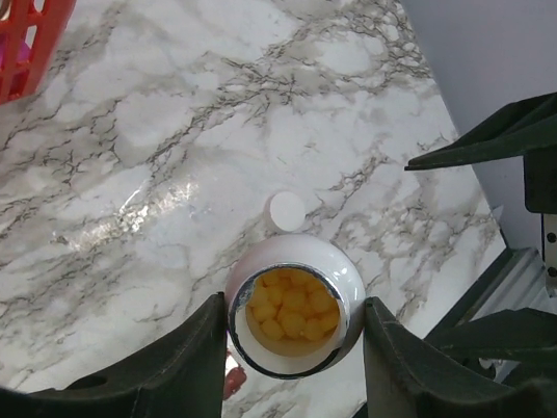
Q1. For the pill bottle located at (293,285) and the white cap located at (284,210), which is farther from the camera? Answer in JSON.
A1. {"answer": "white cap"}

Q2. How wide does the hand have to open to take the pill bottle located at (293,285) (centimetres)? Answer in JSON.
A2. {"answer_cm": 4.5}

Q3. What's the straight distance from the white cap located at (284,210) over to the pill bottle located at (293,285) (centimetres)? Answer in JSON.
A3. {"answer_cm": 25.4}

